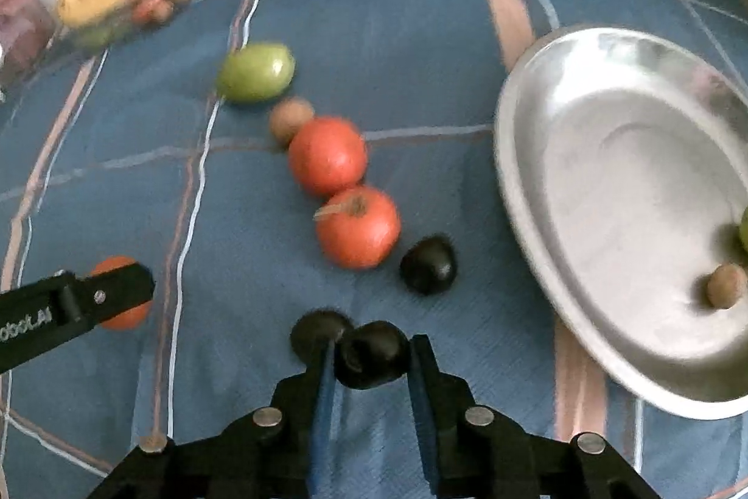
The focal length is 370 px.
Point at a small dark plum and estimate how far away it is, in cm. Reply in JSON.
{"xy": [373, 354], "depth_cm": 10.9}
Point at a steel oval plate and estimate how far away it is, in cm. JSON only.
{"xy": [601, 174], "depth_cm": 17.1}
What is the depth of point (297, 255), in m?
0.181
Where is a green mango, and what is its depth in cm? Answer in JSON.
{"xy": [254, 70], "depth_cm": 19.8}
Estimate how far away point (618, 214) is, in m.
0.162
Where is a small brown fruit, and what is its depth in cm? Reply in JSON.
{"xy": [291, 119], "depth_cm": 19.1}
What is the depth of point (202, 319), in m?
0.177
